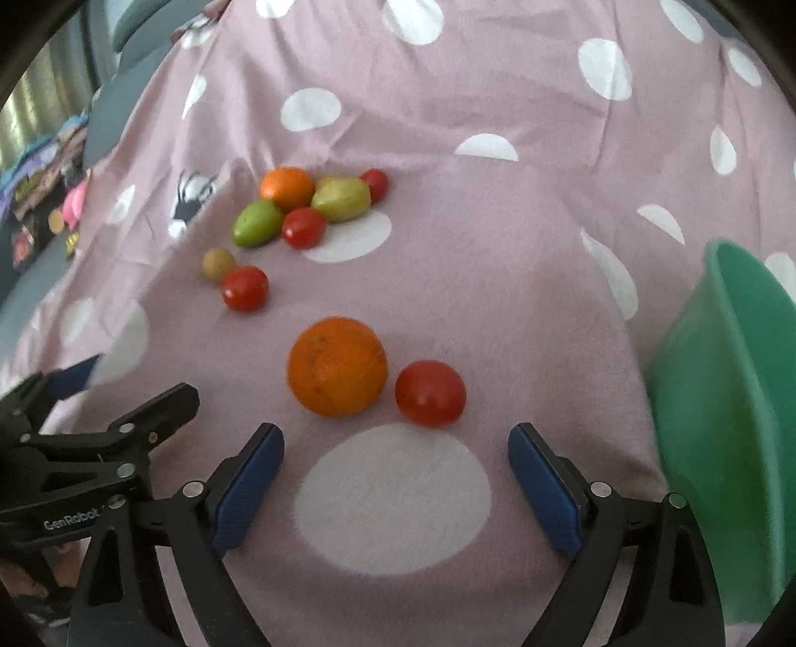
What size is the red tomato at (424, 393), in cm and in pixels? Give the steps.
Actual size ~ 2.8 cm
Opposite edges: (395, 393), (465, 393)
Size in pixels = 465 - 395 = 70 px
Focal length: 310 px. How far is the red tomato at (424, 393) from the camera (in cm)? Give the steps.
Distance = focal length * actual size / size in pixels = 310 * 2.8 / 70 = 12.4 cm
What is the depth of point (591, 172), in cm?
23.8
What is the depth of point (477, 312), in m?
0.161
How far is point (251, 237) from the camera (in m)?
0.201
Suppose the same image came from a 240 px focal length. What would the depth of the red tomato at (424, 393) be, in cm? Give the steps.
Distance = focal length * actual size / size in pixels = 240 * 2.8 / 70 = 9.6 cm
